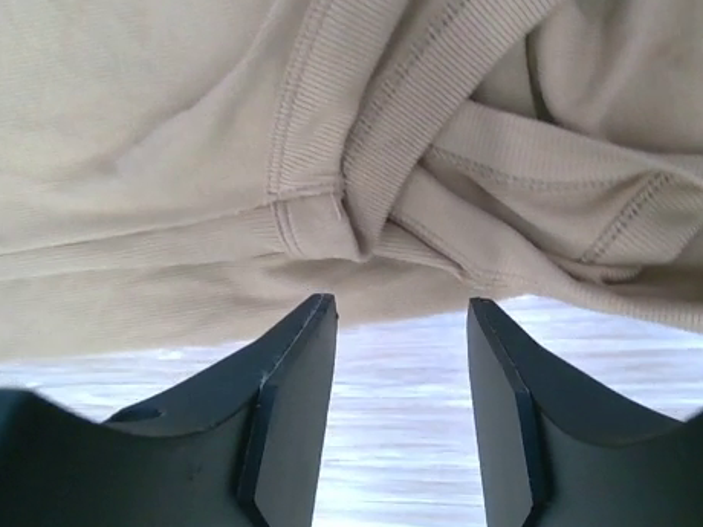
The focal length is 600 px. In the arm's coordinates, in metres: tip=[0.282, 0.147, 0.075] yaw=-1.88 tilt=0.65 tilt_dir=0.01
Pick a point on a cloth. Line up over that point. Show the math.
Cloth: pixel (404, 95)
Spot straight below the gripper: (442, 246)
Offset right in the image ≈ -0.012 m
Offset up in the image ≈ 0.052 m
Image right, in the arm's axes = (cos(yaw), sin(yaw)) = (cos(-1.88), sin(-1.88)) = (-0.304, -0.953)
Image up, in the arm's axes = (-sin(yaw), cos(yaw)) = (0.953, -0.304)
Move = offset right × image right + offset up × image up = -0.012 × (-0.304, -0.953) + 0.052 × (0.953, -0.304) = (0.053, -0.004) m
New position = tip + move = (0.282, 0.147) + (0.053, -0.004) = (0.335, 0.143) m
Distance to move = √(0.053² + (-0.004)²) = 0.053 m
Lined up to begin with (within 0.02 m)? 0.053 ≥ 0.02, so no
